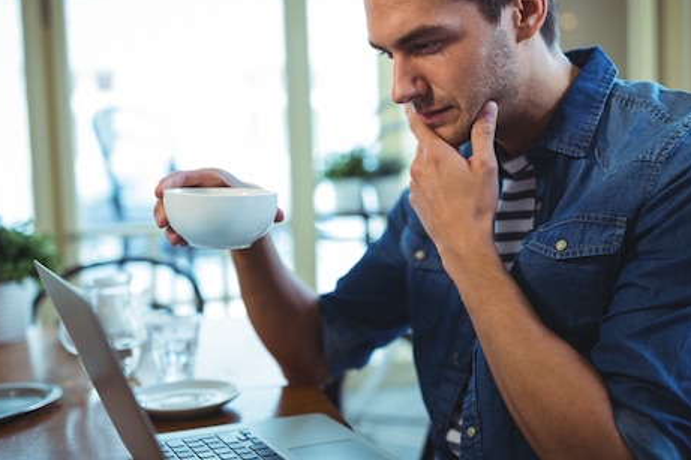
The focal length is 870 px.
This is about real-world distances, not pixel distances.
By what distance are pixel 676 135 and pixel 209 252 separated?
340cm

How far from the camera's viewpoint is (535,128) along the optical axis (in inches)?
49.0

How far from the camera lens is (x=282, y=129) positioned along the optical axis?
134 inches

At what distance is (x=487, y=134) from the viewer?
1121 mm

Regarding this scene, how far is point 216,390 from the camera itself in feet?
4.08

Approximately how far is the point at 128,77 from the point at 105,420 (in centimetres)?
236

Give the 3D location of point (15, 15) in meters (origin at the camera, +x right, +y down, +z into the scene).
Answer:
(-1.21, -0.78, 3.18)

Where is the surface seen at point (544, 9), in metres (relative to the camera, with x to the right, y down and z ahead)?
(0.27, -0.30, 1.18)

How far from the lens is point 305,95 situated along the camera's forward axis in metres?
3.26

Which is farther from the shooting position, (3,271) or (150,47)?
(150,47)

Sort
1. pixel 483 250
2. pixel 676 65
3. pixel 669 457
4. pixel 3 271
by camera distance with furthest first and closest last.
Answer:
1. pixel 676 65
2. pixel 3 271
3. pixel 483 250
4. pixel 669 457

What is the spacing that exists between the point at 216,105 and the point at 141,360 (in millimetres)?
2176

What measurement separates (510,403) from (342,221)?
268 centimetres

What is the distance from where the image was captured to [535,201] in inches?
47.4

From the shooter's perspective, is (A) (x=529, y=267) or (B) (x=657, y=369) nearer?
(B) (x=657, y=369)

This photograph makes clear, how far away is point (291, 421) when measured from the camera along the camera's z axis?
112 cm

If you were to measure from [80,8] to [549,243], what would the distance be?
2.56 metres

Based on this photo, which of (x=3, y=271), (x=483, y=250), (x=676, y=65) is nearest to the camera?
(x=483, y=250)

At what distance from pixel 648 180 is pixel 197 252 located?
10.6 feet

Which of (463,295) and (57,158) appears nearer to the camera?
(463,295)

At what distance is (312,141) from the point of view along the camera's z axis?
330 centimetres

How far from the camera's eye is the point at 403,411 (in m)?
3.66

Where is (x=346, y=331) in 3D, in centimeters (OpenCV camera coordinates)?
(0, 17, 143)
